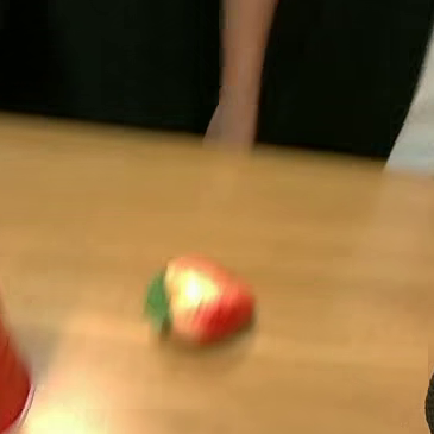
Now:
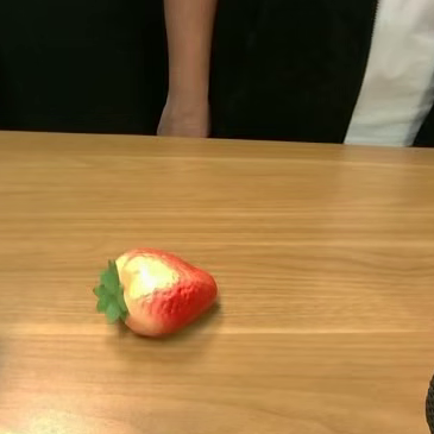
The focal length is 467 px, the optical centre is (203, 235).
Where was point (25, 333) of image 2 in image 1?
[77, 330]
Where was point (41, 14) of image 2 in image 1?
[105, 19]
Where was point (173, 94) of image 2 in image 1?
[224, 98]
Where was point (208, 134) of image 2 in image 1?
[255, 142]
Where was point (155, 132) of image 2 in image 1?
[204, 132]
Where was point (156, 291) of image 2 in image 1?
[196, 306]
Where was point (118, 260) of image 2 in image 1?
[165, 275]
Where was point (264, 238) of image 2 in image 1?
[301, 256]
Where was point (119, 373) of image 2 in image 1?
[159, 376]
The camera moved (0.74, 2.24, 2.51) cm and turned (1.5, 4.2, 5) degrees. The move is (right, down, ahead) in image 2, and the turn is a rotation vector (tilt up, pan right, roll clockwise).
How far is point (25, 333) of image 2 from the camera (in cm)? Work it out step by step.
In image 1: (77, 330)
Lens distortion: small
Corrected for the turn = (77, 330) rotated by (-1.5, -4.2, -5) degrees = (48, 358)
Disparity in y = 358 − 333 = 25 px
Pixels from centre = 358 − 235 = 123 px
Depth = (focal length × move down − pixels from centre × move ahead) ÷ disparity = (467 × 2.24 − 123 × 2.51) ÷ 25 = (1046.08 − 308.73) ÷ 25 = 737.35 ÷ 25 = 29.5 cm
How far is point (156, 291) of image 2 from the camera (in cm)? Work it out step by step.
In image 1: (196, 306)
Lens distortion: small
Corrected for the turn = (196, 306) rotated by (-1.5, -4.2, -5) degrees = (168, 321)
Disparity in y = 321 − 291 = 30 px
Pixels from centre = 321 − 235 = 86 px
Depth = (focal length × move down − pixels from centre × move ahead) ÷ disparity = (467 × 2.24 − 86 × 2.51) ÷ 30 = (1046.08 − 215.86) ÷ 30 = 830.22 ÷ 30 = 27.7 cm
